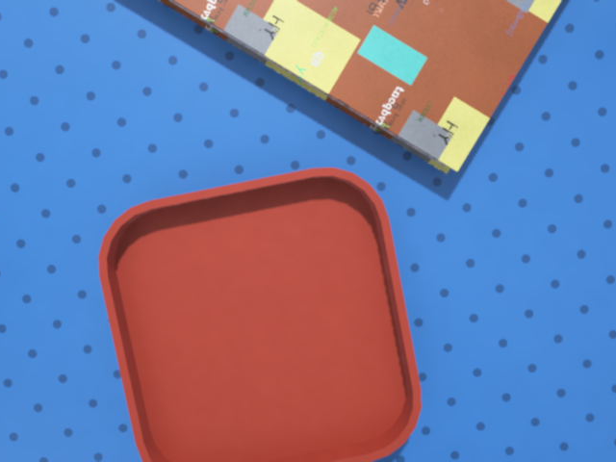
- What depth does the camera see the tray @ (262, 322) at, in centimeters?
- roughly 16.6 cm
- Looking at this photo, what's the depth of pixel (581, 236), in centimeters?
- roughly 17.4 cm
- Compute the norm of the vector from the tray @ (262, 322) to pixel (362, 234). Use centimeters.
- roughly 4.4 cm
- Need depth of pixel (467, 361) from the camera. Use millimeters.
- roughly 174 mm
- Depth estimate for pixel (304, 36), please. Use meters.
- roughly 0.155 m
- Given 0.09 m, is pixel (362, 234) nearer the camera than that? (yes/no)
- no
